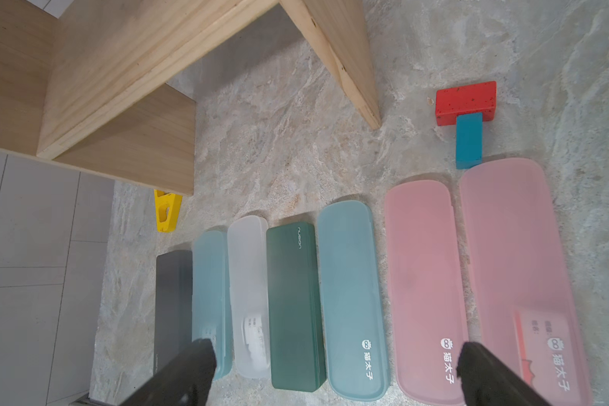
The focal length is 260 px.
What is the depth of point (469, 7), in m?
0.320
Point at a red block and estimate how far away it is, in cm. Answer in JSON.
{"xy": [467, 99], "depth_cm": 27.9}
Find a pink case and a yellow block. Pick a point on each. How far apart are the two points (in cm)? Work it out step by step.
Pink case: at (424, 271), depth ≈ 29.5 cm
Yellow block: at (168, 201), depth ≈ 52.6 cm
Difference in the image plane ≈ 44.9 cm
Depth difference = 52.6 - 29.5 = 23.1 cm
Straight-line distance = sqrt(difference in the image plane^2 + depth difference^2) = sqrt(44.9^2 + 23.1^2) = 50.5 cm
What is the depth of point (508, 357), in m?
0.246
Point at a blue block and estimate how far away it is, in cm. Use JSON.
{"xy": [467, 121], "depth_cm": 28.0}
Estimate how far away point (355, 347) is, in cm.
30.7
